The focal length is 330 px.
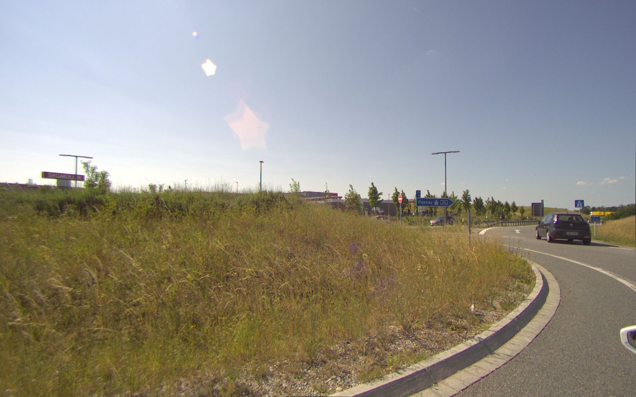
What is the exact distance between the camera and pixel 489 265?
6501 mm

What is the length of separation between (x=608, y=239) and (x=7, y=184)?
24973mm

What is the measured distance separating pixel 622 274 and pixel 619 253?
5055 millimetres

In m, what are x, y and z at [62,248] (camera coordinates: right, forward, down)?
(-3.72, 4.69, 0.66)

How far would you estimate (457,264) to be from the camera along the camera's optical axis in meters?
7.01

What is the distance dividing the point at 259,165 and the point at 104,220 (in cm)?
2919

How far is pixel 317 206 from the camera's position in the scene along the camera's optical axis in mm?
11581

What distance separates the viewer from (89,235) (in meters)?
5.74

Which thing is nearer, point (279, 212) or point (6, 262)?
point (6, 262)

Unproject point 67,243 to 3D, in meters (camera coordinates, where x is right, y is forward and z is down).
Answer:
(-4.32, 5.57, 0.71)

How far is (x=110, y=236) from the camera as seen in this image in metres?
5.54

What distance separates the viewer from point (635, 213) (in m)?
30.6

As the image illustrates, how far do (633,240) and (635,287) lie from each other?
495 inches

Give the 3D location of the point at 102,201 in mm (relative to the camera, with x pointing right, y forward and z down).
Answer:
(-5047, 7552, 16)

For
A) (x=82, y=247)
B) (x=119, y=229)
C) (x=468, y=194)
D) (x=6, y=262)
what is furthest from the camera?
(x=468, y=194)

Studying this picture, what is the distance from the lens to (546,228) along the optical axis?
1609 cm

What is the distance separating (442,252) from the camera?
7.88 m

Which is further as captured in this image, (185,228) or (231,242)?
(185,228)

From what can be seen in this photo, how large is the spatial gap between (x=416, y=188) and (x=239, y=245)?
83.0 ft

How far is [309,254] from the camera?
6.66m

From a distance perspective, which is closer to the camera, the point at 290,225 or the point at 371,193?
the point at 290,225

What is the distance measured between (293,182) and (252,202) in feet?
139

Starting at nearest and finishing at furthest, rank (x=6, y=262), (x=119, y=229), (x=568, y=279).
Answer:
(x=6, y=262) < (x=119, y=229) < (x=568, y=279)
